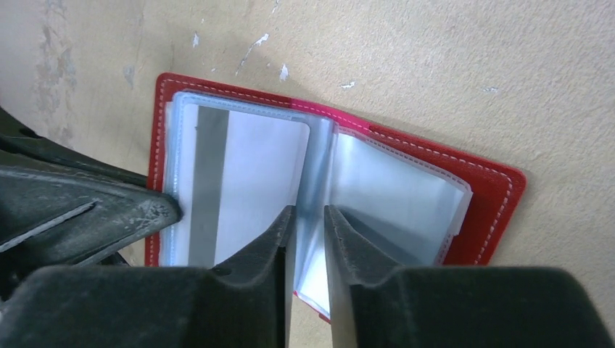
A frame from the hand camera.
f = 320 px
Checking: how far is the surface at (521,125) from my camera right now? about 105 millimeters
From this vantage point, how far off is the surface at (101,107)? about 272 millimeters
Report the depth value at the surface at (494,35). about 104 millimeters
I'd like the distance from the camera to the surface at (326,170). about 143 millimeters
Has the surface at (391,67) got more than 200 millimeters of space between it and the camera? True or false? false
How far is the surface at (221,179) away from the surface at (521,125)? about 120 millimeters
